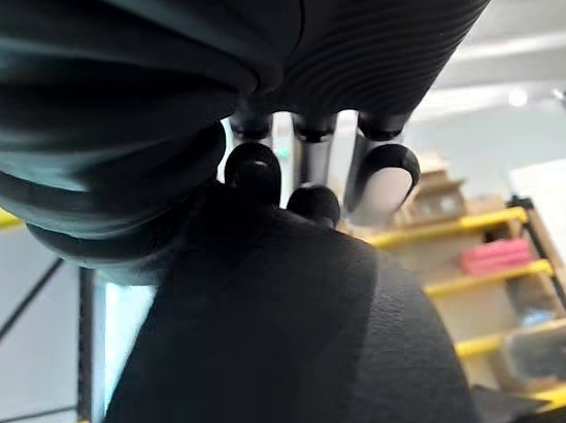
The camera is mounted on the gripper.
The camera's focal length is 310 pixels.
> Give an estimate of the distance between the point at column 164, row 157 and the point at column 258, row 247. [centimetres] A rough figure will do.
3 cm
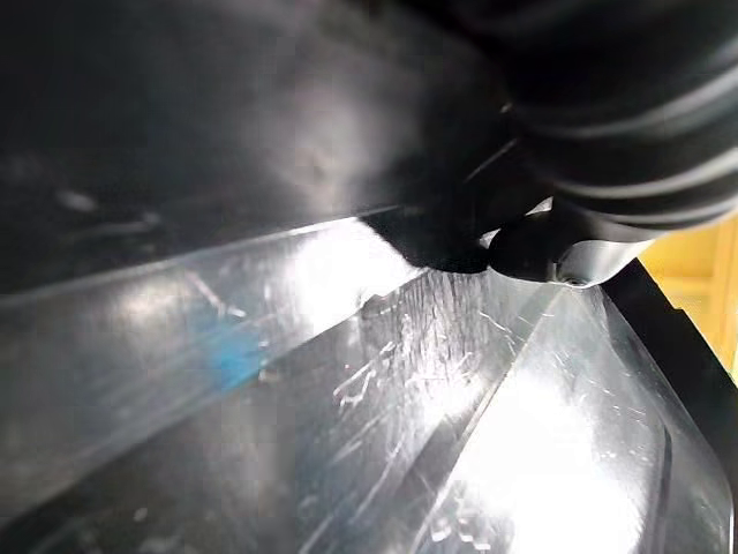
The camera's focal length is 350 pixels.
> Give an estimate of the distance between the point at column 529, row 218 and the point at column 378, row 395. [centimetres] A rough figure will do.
10 cm
